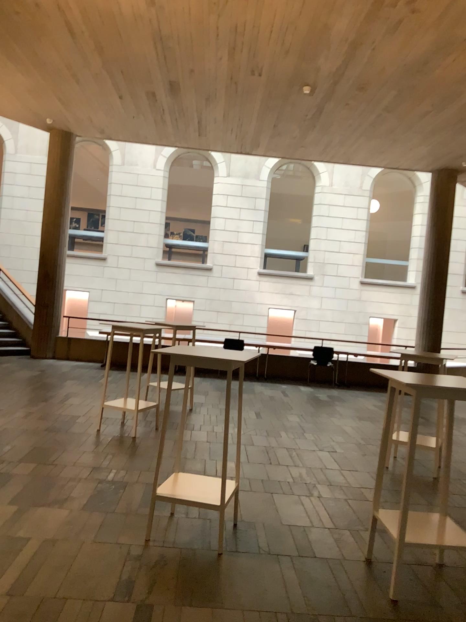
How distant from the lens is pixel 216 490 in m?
3.34

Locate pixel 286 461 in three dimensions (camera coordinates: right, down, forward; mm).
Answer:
(500, 1454, 4926)

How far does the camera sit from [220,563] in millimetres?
2959

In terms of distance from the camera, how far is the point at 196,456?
486 cm

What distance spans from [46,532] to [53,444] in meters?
1.72

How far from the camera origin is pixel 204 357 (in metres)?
3.27

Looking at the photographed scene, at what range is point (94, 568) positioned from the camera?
2783mm

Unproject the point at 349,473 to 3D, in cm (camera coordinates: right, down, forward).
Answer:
(106, 151, 473)

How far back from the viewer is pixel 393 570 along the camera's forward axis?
2695 mm

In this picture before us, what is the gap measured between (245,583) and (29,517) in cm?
149

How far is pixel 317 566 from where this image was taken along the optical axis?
3.03m

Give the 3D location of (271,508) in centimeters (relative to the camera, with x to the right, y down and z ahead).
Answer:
(28, 147, 384)

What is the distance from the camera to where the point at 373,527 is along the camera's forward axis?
130 inches

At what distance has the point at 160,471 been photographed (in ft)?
14.5
